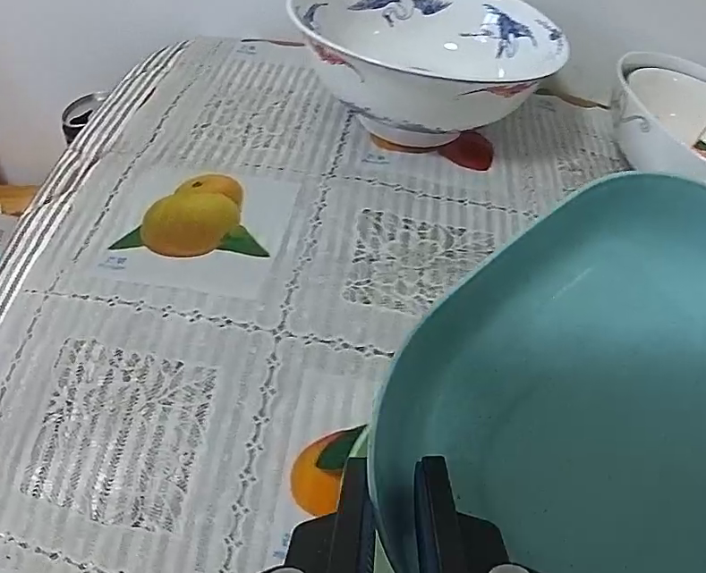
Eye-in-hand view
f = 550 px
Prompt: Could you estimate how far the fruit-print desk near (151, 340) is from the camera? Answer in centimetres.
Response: 24.4cm

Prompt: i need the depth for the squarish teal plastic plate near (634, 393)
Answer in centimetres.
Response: 13.7cm

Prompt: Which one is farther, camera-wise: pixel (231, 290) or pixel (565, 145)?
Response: Pixel (565, 145)

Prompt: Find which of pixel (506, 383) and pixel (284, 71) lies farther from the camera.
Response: Pixel (284, 71)

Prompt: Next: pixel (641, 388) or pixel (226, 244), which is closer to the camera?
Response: Pixel (641, 388)

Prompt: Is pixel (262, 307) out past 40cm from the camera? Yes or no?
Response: No

